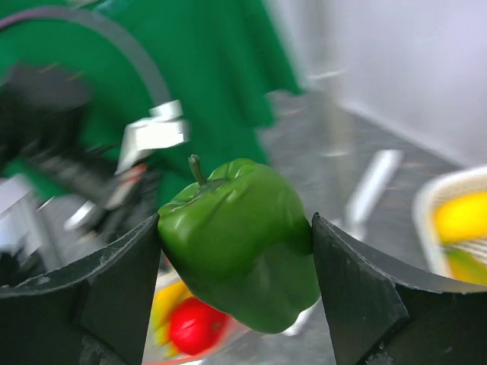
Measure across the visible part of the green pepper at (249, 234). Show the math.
Physical size: about 6.7 cm
Edge pixels: (209, 304), (283, 177)
Apparent size = sqrt((283 - 209)^2 + (304 - 177)^2) = 147 px
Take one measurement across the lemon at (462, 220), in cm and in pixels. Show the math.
Physical size: about 6.3 cm
Edge pixels: (458, 197), (467, 240)
Apparent size = sqrt((467 - 458)^2 + (240 - 197)^2) = 44 px
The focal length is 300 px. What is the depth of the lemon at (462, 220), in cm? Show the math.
Distance = focal length * physical size / apparent size = 300 * 6.3 / 44 = 43.0 cm
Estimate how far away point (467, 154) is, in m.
0.529
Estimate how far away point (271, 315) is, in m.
0.150
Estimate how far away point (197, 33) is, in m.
0.400
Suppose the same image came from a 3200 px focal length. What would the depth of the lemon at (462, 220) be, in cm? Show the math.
Distance = focal length * physical size / apparent size = 3200 * 6.3 / 44 = 458.2 cm
